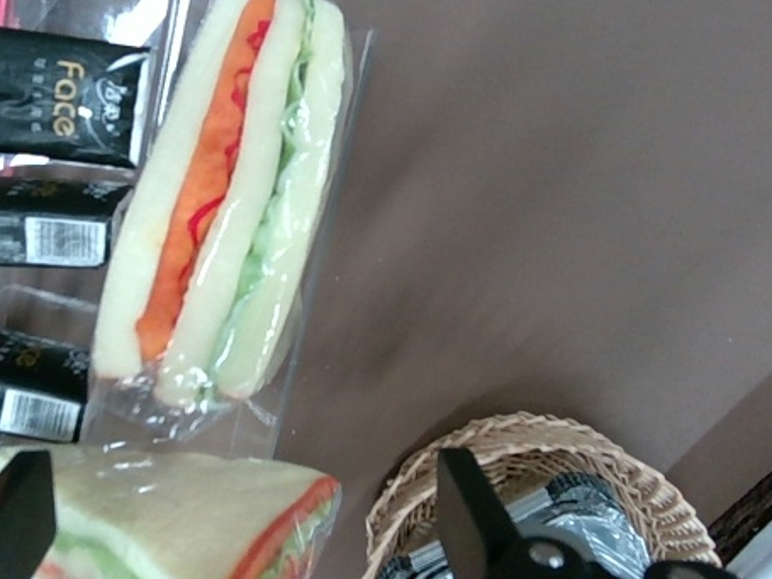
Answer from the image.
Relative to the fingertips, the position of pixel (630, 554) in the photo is lower.
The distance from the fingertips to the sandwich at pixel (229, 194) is 3 in.
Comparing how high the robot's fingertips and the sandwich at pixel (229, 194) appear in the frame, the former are lower.
